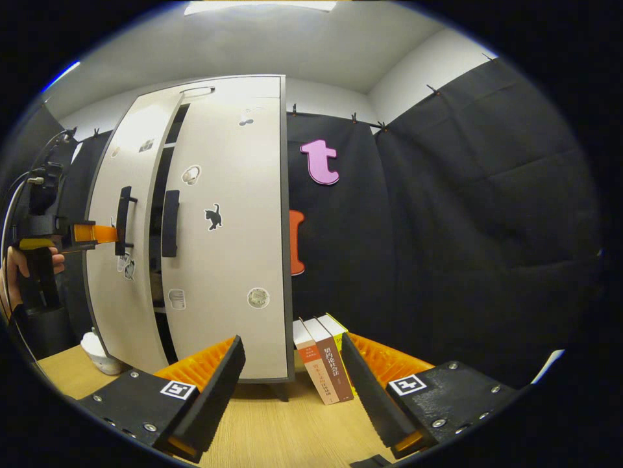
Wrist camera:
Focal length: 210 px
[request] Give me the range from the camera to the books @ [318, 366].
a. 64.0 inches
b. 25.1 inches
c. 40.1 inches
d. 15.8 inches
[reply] d.
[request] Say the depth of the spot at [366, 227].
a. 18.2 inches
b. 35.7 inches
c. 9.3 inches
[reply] b.
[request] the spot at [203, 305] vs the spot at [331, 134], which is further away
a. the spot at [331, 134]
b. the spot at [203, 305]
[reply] a.
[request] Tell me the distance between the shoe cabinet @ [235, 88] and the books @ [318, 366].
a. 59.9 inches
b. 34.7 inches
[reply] b.
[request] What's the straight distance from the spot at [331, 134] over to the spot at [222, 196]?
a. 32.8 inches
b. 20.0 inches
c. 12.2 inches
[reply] a.
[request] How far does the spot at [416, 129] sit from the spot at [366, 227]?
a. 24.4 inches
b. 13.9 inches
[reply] a.
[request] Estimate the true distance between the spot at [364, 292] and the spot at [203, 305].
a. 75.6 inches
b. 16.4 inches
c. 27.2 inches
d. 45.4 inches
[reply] c.
